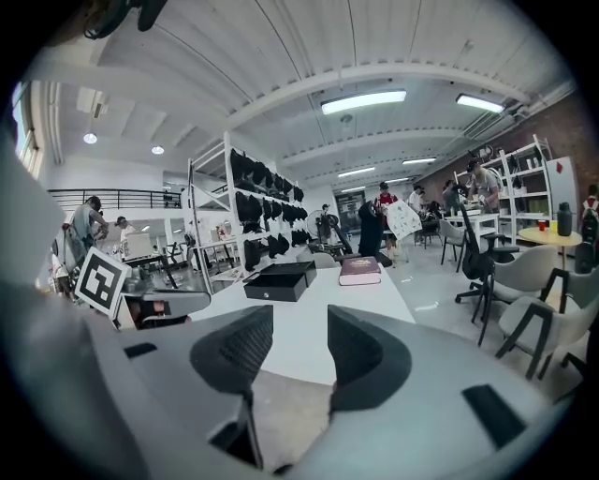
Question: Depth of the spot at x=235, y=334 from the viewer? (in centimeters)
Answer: Close to 6.4 centimeters.

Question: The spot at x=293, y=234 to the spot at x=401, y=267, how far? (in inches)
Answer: Roughly 79.7 inches.

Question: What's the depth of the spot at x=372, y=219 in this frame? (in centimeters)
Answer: 116.2 centimeters, roughly.

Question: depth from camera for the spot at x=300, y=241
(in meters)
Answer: About 2.339 meters.

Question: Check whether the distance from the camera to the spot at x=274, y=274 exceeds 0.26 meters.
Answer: Yes

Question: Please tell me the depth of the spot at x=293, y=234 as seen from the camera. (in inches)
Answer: Somewhere near 83.6 inches.

